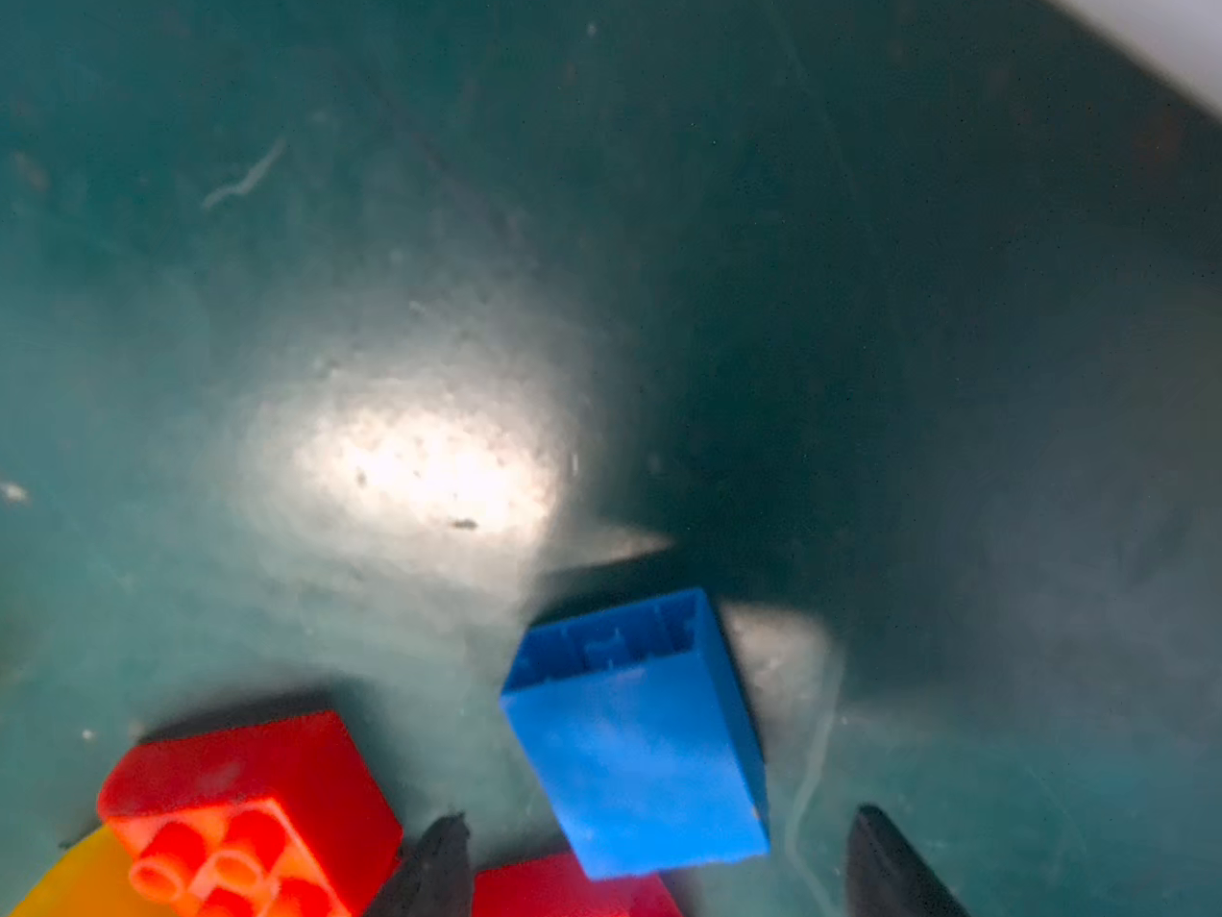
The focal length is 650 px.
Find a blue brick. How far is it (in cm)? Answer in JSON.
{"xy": [637, 737], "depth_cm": 9.5}
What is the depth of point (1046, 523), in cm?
9.5
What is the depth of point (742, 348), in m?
0.09
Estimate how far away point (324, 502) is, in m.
0.10
